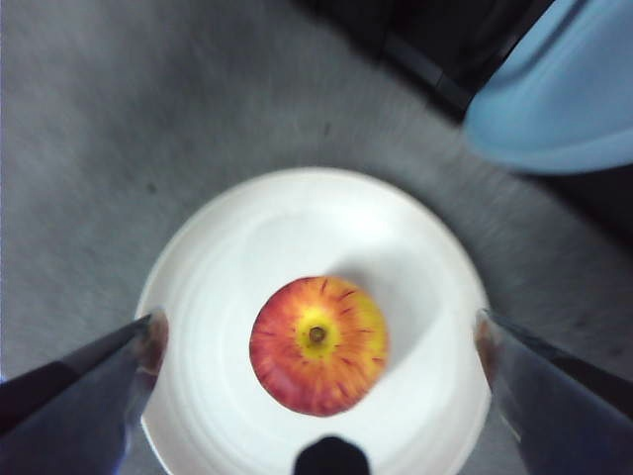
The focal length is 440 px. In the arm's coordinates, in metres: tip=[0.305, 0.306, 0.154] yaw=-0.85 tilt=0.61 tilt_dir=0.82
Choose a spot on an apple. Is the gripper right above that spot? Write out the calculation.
Apple: at (316, 342)
Spot straight below the gripper: (333, 330)
Gap right in the picture ~ -0.007 m
Gap up in the picture ~ -0.005 m
Picture right, in the arm's axes = (cos(yaw), sin(yaw)) = (cos(-0.85), sin(-0.85)) = (0.660, -0.751)
Picture up, in the arm's axes = (-sin(yaw), cos(yaw)) = (0.751, 0.660)
Move = gap right * picture right + gap up * picture up = -0.007 * (0.660, -0.751) + (-0.005) * (0.751, 0.660) = (-0.008, 0.002) m
Goal = tip + move = (0.305, 0.306) + (-0.008, 0.002) = (0.297, 0.308) m
Length of the move = sqrt((-0.008)**2 + 0.002**2) = 0.008 m
Lined up (within 0.02 m)? 0.008 < 0.02, so yes
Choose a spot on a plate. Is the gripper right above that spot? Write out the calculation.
Plate: at (298, 228)
Spot straight below the gripper: (333, 330)
Gap right in the picture ~ -0.025 m
Gap up in the picture ~ 0.064 m
Picture right, in the arm's axes = (cos(yaw), sin(yaw)) = (cos(-0.85), sin(-0.85)) = (0.660, -0.751)
Picture up, in the arm's axes = (-sin(yaw), cos(yaw)) = (0.751, 0.660)
Move = gap right * picture right + gap up * picture up = -0.025 * (0.660, -0.751) + 0.064 * (0.751, 0.660) = (0.032, 0.061) m
Goal = tip + move = (0.305, 0.306) + (0.032, 0.061) = (0.337, 0.367) m
Length of the move = sqrt(0.032**2 + 0.061**2) = 0.069 m
Lined up (within 0.02 m)? 0.069 >= 0.02, so no
